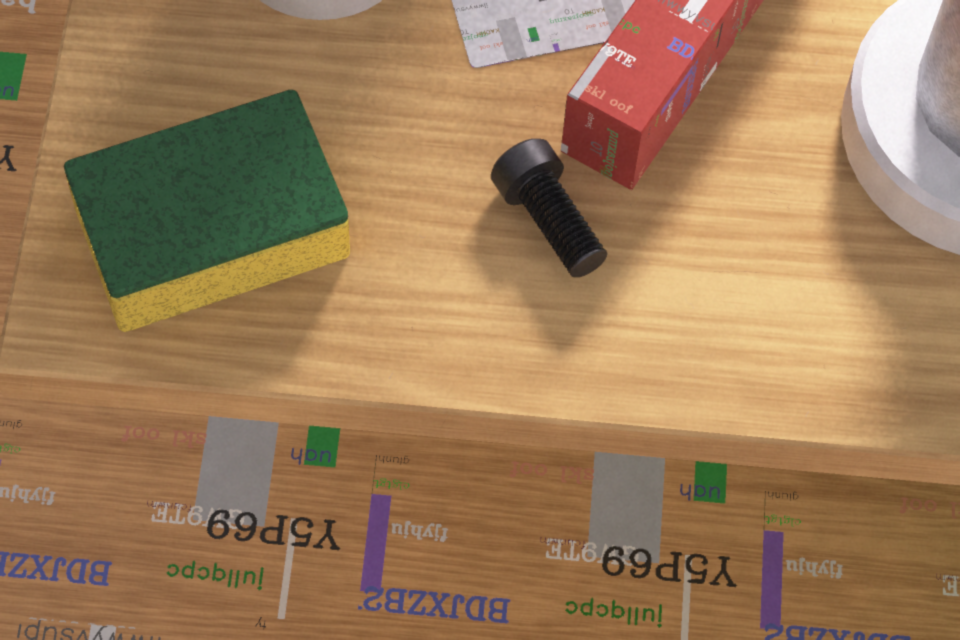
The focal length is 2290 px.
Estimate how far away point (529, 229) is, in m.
1.04
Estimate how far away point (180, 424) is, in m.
1.76
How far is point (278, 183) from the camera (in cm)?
100.2
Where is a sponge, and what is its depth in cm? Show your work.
Pixel: (208, 209)
Endpoints: (89, 248), (329, 168)
Apparent span = sqrt((329 - 89)^2 + (248 - 168)^2) = 253 px
Real span ≈ 11.0 cm
Distance = focal length * real span / apparent span = 2290 * 11.0 / 253 = 99.6 cm
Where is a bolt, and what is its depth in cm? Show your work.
Pixel: (548, 203)
Endpoints: (511, 148), (592, 270)
Apparent span = sqrt((592 - 511)^2 + (270 - 148)^2) = 146 px
Real span ≈ 6.6 cm
Distance = focal length * real span / apparent span = 2290 * 6.6 / 146 = 103.5 cm
